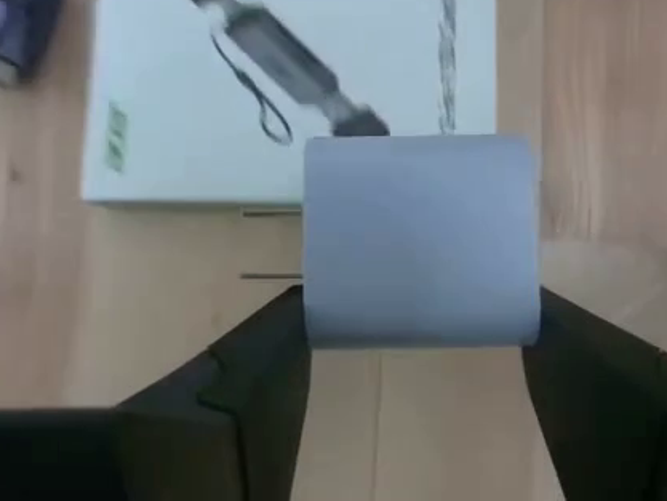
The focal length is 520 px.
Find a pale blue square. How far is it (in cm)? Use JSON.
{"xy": [423, 239], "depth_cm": 9.3}
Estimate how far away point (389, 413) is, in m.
0.143
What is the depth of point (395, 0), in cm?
14.1
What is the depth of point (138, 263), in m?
0.154
